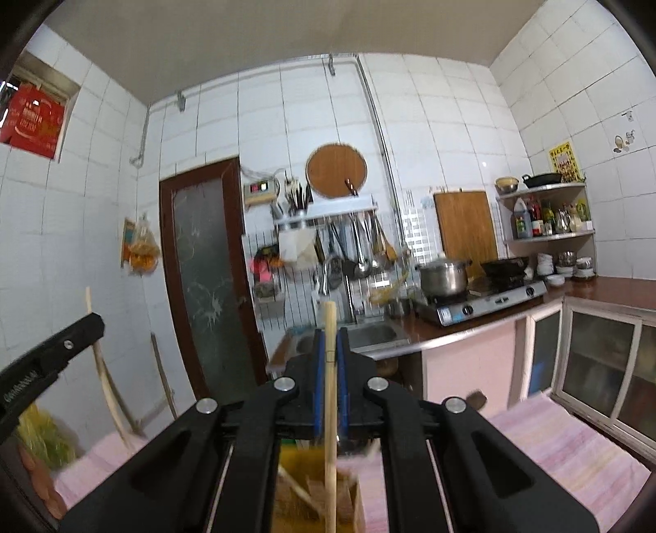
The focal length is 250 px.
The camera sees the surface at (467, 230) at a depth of 146 cm.
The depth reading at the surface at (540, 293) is 97 cm.
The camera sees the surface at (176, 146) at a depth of 145 cm.
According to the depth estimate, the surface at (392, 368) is 101 cm from the camera.
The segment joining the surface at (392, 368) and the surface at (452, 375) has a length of 28 cm.
